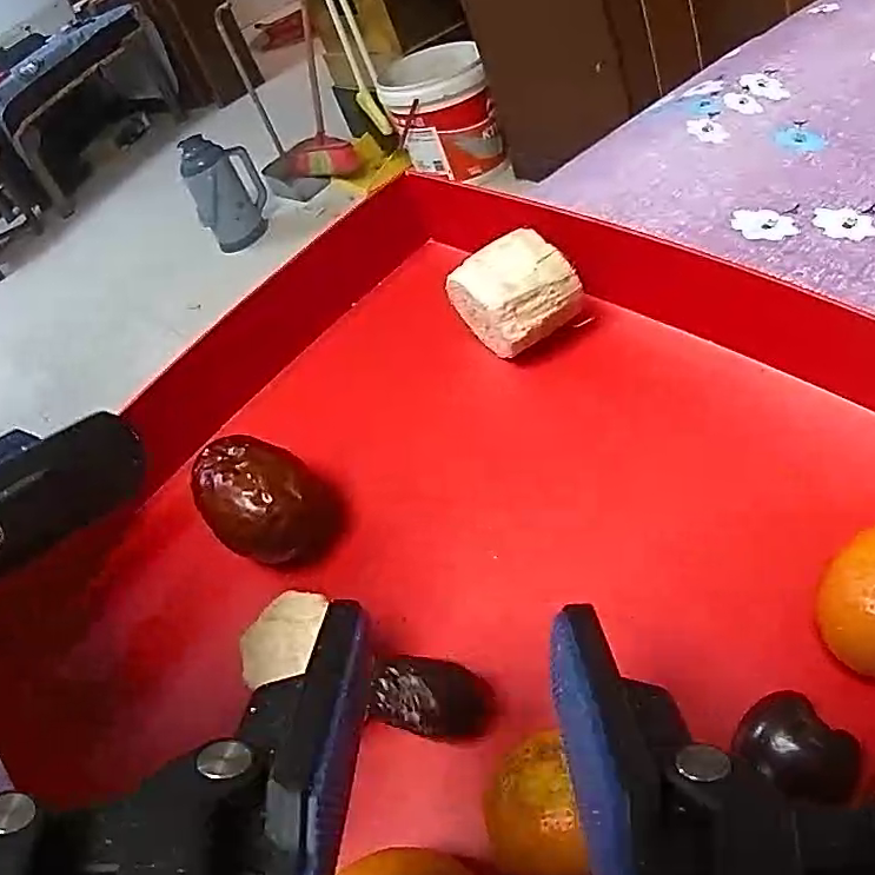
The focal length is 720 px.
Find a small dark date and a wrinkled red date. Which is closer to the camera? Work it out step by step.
Small dark date: at (429, 695), depth ~ 15.2 cm
Wrinkled red date: at (263, 498), depth ~ 19.1 cm
Depths: 15.2 < 19.1
Closer: small dark date
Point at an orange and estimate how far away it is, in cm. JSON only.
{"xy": [532, 807], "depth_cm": 12.2}
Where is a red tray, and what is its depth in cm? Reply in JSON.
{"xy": [700, 269], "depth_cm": 19.7}
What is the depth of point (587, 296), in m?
0.240
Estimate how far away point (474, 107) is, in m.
1.701
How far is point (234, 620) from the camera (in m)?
0.197
